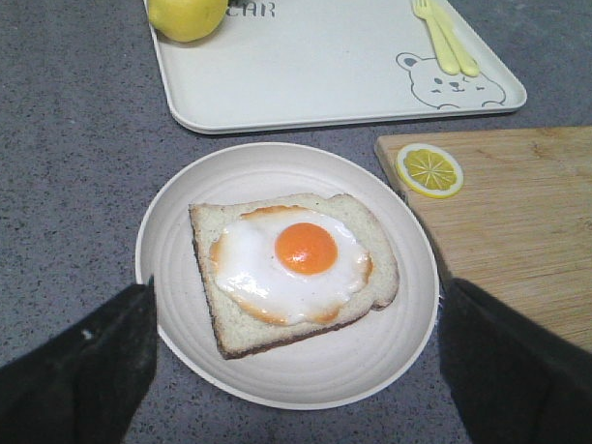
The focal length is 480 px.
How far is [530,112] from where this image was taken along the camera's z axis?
1.755ft

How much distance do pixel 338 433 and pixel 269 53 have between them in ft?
1.176

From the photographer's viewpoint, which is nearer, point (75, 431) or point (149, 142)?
point (75, 431)

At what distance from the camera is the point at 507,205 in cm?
41.3

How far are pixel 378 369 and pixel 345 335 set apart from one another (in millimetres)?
31

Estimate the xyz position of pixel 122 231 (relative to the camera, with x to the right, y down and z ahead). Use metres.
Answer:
(-0.118, 0.006, 0.327)

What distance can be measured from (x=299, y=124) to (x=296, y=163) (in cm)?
6.2

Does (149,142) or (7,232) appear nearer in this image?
(7,232)

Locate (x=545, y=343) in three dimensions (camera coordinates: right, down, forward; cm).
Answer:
(4.2, 2.1, 8.3)

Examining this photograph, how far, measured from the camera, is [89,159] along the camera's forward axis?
35.7 cm

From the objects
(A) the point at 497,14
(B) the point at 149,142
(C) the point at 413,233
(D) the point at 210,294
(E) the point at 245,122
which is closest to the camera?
(D) the point at 210,294

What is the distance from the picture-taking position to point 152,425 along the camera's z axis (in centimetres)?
26.4

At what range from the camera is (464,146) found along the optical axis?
17.38 inches

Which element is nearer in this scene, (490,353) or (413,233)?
(490,353)

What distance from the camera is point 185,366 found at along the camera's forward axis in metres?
0.286

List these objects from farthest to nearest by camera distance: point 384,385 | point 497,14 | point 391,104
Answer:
1. point 497,14
2. point 391,104
3. point 384,385

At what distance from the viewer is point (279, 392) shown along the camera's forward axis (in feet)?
0.906

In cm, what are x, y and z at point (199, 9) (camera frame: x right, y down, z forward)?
(-8.6, -19.1, 42.3)

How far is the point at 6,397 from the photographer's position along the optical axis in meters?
0.067

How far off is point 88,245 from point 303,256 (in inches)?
5.56

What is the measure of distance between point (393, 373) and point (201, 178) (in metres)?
0.185

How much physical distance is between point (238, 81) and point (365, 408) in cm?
30.3

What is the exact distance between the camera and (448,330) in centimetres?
11.0
